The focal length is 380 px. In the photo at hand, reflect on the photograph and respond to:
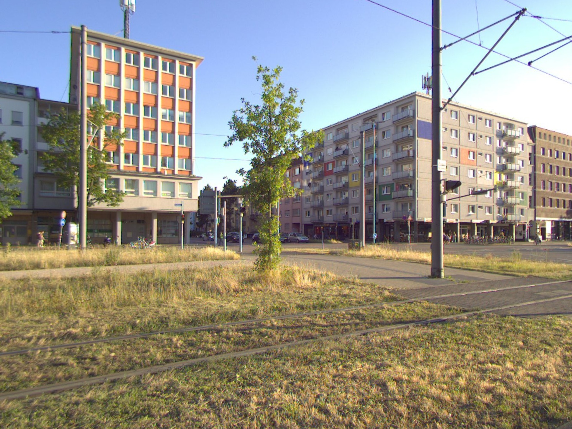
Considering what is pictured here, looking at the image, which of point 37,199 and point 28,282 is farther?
point 37,199

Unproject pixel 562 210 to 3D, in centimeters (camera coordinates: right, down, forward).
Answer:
(5560, -79, 7685)

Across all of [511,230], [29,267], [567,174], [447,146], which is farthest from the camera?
[567,174]

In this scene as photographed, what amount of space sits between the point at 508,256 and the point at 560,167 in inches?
3005

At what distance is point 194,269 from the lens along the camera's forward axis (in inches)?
472

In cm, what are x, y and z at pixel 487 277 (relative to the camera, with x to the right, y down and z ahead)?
(603, 182, 1139)

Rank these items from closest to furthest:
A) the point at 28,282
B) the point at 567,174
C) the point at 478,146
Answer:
1. the point at 28,282
2. the point at 478,146
3. the point at 567,174

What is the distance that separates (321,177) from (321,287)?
67261mm

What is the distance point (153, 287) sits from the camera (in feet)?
31.3

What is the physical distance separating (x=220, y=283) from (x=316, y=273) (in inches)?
121

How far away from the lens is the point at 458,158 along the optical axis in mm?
60287

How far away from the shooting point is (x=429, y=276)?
37.9 feet

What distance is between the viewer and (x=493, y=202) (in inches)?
2556

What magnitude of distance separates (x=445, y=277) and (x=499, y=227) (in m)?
68.3

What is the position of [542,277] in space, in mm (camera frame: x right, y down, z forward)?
(7977, 1894, 11825)

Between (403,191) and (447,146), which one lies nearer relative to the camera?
(403,191)

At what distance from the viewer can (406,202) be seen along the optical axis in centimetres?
5700

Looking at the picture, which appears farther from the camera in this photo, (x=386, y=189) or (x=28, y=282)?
(x=386, y=189)

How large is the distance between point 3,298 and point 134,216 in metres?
44.2

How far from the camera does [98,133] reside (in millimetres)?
42597

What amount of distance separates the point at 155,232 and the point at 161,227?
3.11 ft

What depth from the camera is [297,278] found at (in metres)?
10.0

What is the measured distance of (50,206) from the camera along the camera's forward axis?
45.6 metres
